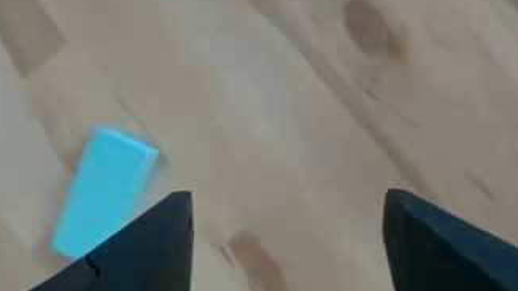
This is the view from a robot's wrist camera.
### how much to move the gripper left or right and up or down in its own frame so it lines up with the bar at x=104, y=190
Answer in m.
0.076 to the left; 0.057 down

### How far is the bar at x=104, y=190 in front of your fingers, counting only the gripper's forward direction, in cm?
11.6

